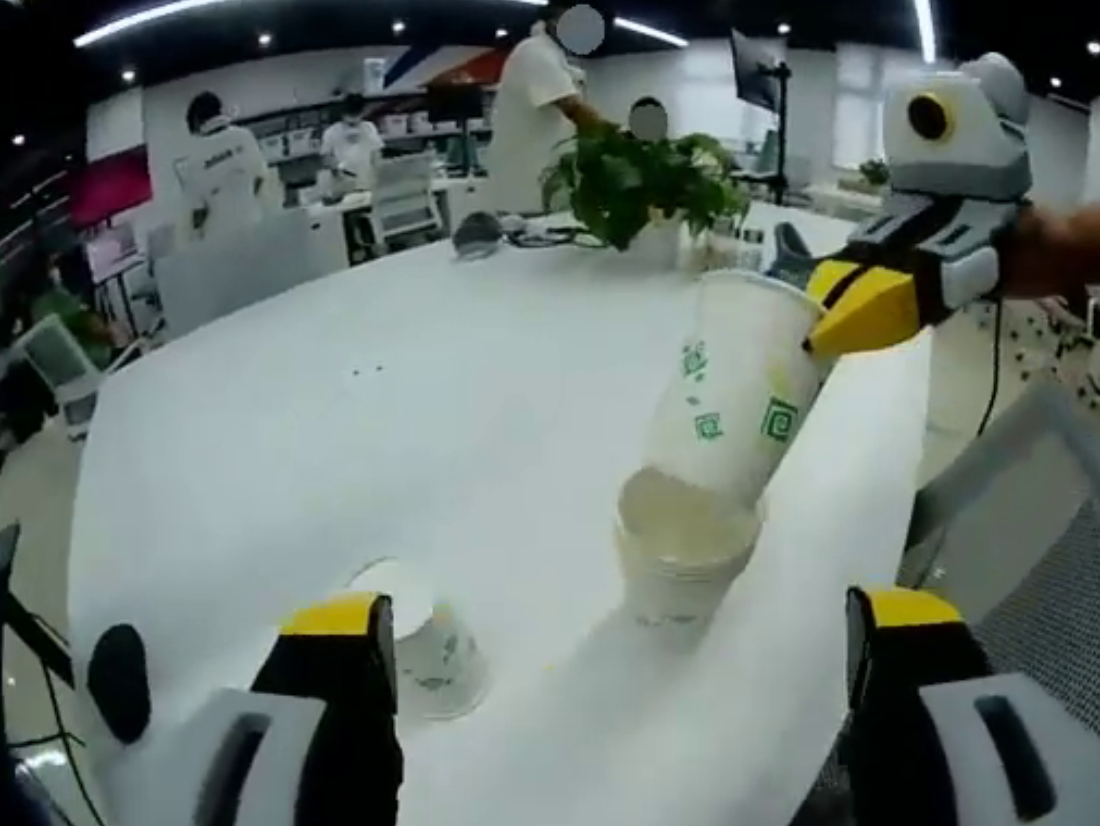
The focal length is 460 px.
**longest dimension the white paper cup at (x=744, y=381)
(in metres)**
0.081 metres.

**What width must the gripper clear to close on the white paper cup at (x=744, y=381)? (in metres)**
0.057 metres.

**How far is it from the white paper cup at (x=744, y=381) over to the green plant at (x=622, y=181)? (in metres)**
0.668 metres.

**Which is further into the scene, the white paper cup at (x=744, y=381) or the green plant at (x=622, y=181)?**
The green plant.

